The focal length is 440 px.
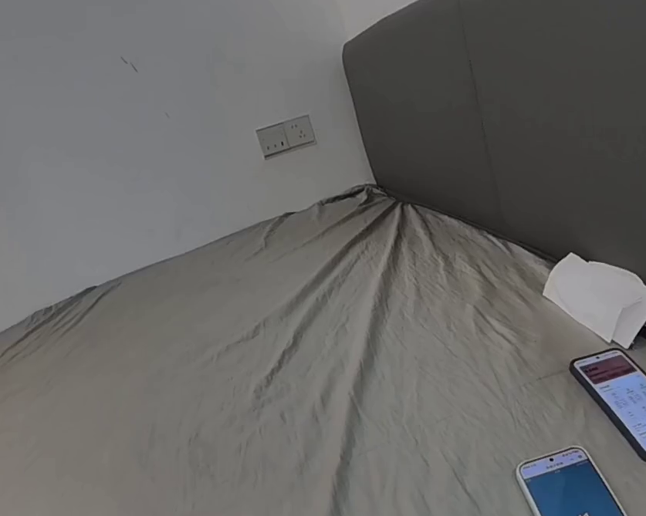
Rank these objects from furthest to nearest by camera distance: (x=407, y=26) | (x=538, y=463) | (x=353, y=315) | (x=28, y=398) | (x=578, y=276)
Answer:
(x=407, y=26) > (x=28, y=398) > (x=353, y=315) > (x=578, y=276) > (x=538, y=463)

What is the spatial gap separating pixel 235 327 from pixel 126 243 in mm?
806

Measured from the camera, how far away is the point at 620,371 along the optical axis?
415 millimetres

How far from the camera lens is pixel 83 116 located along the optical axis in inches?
49.05

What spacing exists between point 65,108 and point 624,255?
4.857ft

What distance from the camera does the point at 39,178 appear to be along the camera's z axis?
1249mm

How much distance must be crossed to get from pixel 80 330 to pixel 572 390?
109.6cm

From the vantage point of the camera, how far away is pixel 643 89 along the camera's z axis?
1.312 ft

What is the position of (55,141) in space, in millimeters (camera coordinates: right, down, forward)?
(-839, -424, 1236)

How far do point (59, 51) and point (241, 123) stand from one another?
2.131ft

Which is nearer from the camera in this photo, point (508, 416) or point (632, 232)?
point (508, 416)

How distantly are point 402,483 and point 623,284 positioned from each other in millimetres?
389

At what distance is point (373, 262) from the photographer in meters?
0.879

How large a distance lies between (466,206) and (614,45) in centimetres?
53.1

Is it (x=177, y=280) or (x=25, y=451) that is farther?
(x=177, y=280)

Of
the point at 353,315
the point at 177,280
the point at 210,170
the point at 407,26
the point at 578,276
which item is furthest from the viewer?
the point at 210,170

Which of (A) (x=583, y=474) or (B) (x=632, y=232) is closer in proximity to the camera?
(A) (x=583, y=474)

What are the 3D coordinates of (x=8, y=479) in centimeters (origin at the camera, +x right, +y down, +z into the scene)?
(-50.2, 31.5, 50.7)

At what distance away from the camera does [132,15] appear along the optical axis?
1203mm

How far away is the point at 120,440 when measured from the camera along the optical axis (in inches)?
21.14

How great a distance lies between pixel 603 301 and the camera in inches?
19.72

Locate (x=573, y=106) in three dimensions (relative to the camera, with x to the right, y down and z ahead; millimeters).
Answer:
(331, -223, 522)

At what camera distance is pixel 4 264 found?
1.274 metres
